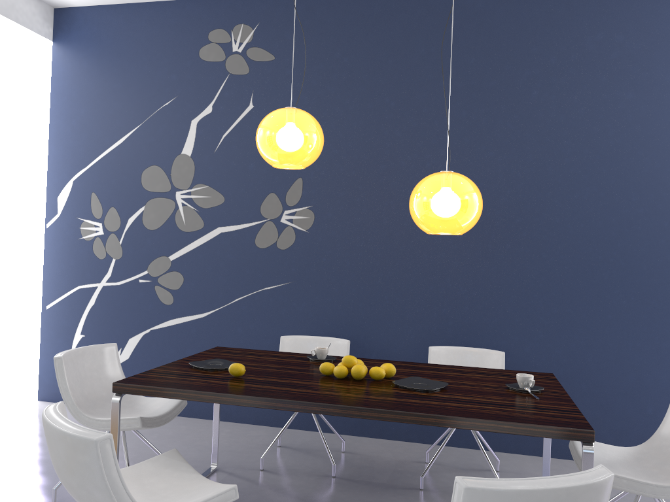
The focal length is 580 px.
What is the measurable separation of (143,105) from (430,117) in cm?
244

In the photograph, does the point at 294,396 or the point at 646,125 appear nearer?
the point at 294,396

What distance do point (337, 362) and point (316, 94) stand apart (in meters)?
2.28

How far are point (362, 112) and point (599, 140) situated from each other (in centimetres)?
174

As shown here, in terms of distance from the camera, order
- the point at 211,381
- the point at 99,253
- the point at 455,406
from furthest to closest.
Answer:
the point at 99,253 → the point at 211,381 → the point at 455,406

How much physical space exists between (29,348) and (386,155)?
12.4 feet

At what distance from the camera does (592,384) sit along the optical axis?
4120 millimetres

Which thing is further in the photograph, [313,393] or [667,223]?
[667,223]

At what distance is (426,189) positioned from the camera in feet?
9.02

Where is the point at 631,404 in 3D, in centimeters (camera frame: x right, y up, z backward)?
(208, -107, -406)

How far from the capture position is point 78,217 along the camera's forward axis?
5.08 m

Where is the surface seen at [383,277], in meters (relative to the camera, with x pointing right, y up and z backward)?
(0.38, -0.20, -4.47)

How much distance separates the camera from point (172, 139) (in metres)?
4.89

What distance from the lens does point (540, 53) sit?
423 centimetres

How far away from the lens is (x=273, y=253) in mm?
4673

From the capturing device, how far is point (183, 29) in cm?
488

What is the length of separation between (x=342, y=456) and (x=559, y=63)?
10.5ft

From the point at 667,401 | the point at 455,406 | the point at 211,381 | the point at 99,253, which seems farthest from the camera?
the point at 99,253

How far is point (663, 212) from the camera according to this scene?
4.03 metres

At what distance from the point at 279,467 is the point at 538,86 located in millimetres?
3229

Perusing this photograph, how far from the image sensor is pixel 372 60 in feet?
14.8

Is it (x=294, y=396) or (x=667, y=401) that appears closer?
(x=294, y=396)

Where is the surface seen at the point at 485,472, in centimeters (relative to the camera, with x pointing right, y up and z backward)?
(99, -147, -383)
